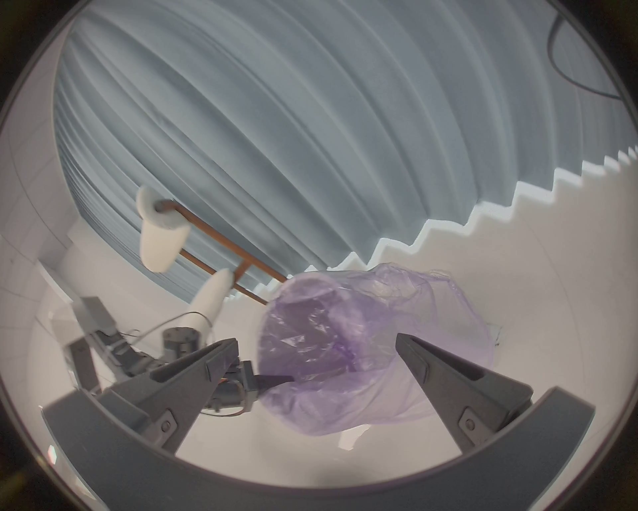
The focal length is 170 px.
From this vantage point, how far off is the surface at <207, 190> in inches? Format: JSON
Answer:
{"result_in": 24.4}
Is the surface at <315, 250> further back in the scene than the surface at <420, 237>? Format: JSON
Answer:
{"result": true}
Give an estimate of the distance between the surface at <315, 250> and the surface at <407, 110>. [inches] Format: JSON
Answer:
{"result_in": 23.2}
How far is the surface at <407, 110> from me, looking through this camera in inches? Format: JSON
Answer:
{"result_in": 12.8}
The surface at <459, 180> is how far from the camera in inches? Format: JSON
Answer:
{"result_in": 15.5}
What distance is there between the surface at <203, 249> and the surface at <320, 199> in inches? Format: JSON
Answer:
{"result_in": 32.9}
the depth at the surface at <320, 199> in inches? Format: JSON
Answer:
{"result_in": 20.2}
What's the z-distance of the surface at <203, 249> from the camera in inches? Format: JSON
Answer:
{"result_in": 36.6}
